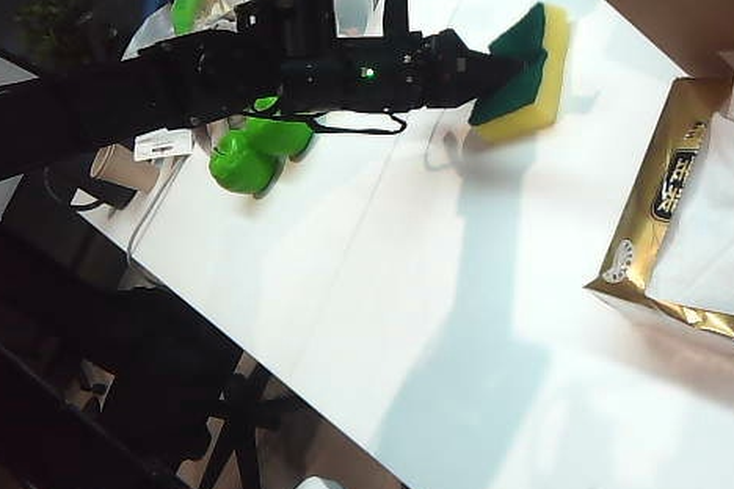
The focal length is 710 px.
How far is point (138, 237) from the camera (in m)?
1.29
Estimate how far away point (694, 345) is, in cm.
39.8
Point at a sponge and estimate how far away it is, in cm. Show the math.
Location: (523, 107)
Endpoints: (506, 140), (544, 6)
Size in pixels = √((544 - 506)² + (140 - 6)²) = 139 px
Real size ≈ 11.0 cm
Distance = focal length × real size / size in pixels = 710 × 11.0 / 139 = 56.2 cm
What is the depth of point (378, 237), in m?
0.69
